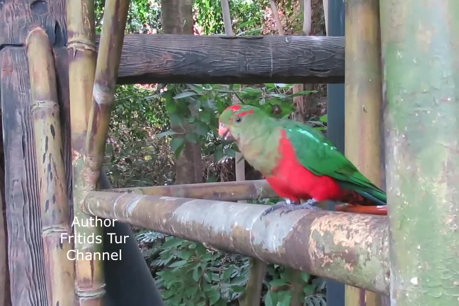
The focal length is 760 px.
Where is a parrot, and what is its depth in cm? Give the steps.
Location: (296, 161)
Opposite edges: (219, 117), (381, 205)
Span in the image = √((381 - 219)² + (205 - 117)²) = 184 px
True span ≈ 29.0 cm
Depth = focal length × true span / span in the image = 760 × 29.0 / 184 = 119.8 cm
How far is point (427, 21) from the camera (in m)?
0.693
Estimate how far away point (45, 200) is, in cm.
136.5
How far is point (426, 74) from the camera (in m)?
0.697
